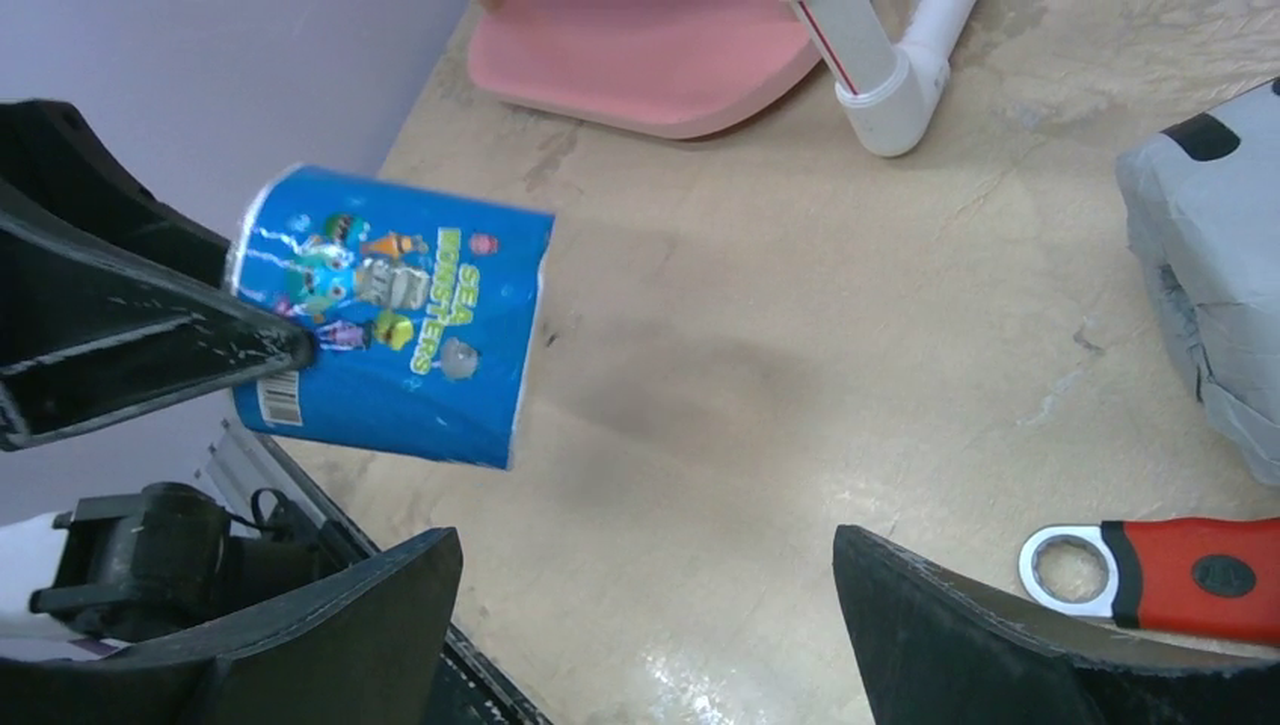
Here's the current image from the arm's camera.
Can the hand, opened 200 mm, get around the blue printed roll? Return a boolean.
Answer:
true
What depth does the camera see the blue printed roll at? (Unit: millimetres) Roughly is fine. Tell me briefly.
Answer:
The camera is 223 mm from the blue printed roll.
